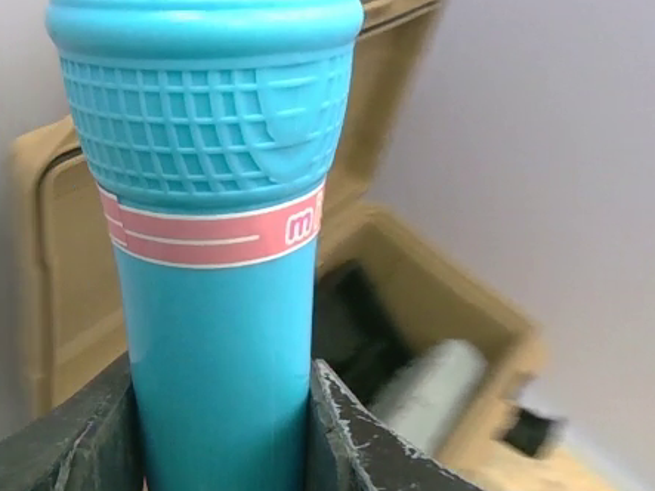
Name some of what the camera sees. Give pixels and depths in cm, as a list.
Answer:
- blue shaft [222,404]: 10.2 cm

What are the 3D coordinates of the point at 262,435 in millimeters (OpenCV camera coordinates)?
(-11, 33, 108)

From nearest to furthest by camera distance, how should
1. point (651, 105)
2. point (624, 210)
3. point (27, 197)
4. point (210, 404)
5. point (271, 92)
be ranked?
point (271, 92) → point (210, 404) → point (27, 197) → point (651, 105) → point (624, 210)

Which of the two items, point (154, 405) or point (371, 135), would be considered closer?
point (154, 405)

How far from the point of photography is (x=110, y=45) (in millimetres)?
76

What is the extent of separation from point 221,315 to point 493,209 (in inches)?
27.82

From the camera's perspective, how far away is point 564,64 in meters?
0.658

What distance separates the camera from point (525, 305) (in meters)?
0.802

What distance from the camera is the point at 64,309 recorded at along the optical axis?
1.351ft

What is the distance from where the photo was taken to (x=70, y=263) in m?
0.386

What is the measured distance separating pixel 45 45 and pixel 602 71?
1.714ft

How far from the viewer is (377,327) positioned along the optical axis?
730mm

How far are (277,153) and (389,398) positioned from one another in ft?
1.831

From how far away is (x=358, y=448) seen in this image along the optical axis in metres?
0.089

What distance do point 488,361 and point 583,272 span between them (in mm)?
164

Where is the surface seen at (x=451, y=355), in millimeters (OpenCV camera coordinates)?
(121, 109, 642)

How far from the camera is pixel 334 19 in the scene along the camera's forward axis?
0.081 metres

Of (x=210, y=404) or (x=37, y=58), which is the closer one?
(x=210, y=404)
